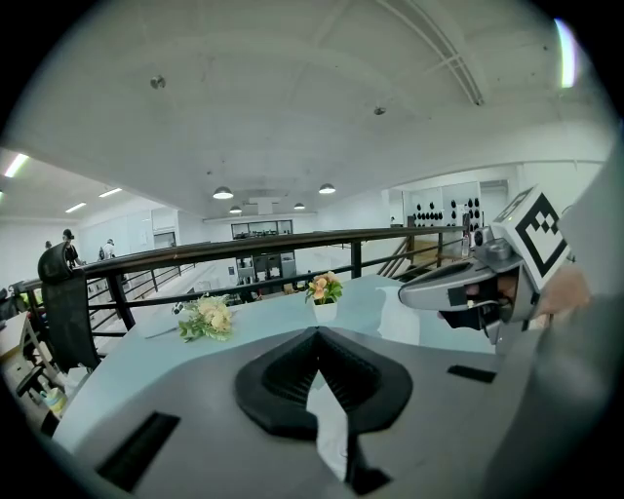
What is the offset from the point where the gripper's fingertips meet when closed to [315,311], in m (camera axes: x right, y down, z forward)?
(-0.004, 0.113, 0.296)

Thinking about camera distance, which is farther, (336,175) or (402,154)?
(336,175)

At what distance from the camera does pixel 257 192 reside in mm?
5720

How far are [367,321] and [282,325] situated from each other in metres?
0.259

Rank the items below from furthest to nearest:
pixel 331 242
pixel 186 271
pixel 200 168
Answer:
pixel 186 271, pixel 200 168, pixel 331 242

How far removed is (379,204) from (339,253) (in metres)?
2.460

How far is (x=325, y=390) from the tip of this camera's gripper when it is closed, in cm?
22.0

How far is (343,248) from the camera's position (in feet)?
18.703

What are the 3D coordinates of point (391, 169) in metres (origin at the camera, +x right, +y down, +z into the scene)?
(2.099, -2.287, 3.412)

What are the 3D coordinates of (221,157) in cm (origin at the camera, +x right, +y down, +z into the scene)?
(-250.8, -262.0, 321.9)

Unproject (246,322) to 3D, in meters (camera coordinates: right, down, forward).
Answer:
(-0.223, 0.227, 0.435)

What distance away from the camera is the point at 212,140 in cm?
253.5

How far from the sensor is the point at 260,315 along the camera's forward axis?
47.6cm

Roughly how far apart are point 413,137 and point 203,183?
6346mm

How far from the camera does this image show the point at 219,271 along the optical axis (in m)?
5.877

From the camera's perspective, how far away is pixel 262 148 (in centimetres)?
333.3

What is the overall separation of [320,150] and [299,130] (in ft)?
3.364

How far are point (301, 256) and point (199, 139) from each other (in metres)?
6.707

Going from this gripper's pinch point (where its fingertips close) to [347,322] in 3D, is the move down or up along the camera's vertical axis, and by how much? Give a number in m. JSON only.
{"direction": "down", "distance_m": 0.156}

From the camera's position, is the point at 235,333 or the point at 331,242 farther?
the point at 331,242

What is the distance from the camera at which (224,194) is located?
323.7 centimetres

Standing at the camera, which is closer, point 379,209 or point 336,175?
point 379,209

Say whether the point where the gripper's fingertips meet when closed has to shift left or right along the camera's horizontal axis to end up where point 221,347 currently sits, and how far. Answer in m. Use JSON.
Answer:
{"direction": "left", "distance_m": 0.249}

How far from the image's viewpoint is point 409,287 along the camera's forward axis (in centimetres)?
15.2

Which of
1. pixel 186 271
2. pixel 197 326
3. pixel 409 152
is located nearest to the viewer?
pixel 197 326

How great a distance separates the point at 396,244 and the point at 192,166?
591.8cm

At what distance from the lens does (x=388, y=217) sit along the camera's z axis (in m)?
4.001
